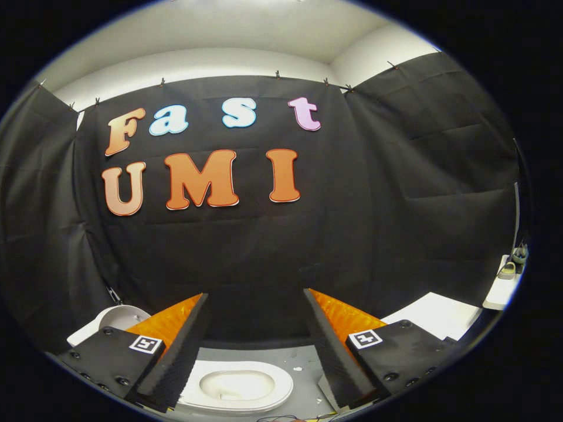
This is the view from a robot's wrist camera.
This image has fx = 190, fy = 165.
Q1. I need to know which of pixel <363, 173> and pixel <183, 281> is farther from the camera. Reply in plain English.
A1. Measured from the camera, the farther of pixel <363, 173> and pixel <183, 281> is pixel <363, 173>.

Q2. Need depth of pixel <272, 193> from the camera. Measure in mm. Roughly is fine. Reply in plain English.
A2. Measured from the camera, pixel <272, 193> is 1032 mm away.

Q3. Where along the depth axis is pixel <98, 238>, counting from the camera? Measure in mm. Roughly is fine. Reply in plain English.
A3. As far as I can tell, pixel <98, 238> is 772 mm from the camera.

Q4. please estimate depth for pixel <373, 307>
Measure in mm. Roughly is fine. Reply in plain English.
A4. The distance between the lens and pixel <373, 307> is 1089 mm.

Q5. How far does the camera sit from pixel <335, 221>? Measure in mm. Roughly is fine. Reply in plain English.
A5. The depth of pixel <335, 221> is 1109 mm.

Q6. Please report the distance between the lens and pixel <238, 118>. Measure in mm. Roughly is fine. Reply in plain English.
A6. In camera coordinates, pixel <238, 118> has a depth of 1004 mm.

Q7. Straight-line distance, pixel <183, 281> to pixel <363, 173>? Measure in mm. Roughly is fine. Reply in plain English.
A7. A straight line from pixel <183, 281> to pixel <363, 173> would be 1313 mm long.

